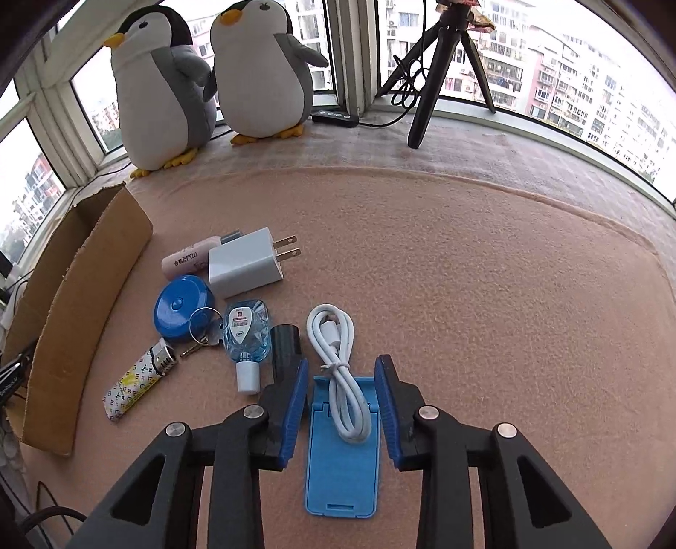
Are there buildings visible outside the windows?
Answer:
Yes, there are buildings outside the windows.
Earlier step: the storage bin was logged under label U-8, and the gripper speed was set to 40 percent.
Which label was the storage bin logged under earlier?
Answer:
Label U-8
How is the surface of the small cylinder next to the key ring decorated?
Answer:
White with a colourful print
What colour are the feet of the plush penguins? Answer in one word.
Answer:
Yellow
Say how far the blue phone stand seen at (341, 472) is from the pink tube seen at (188, 258). (in centimetres)
Answer:
17.6 cm
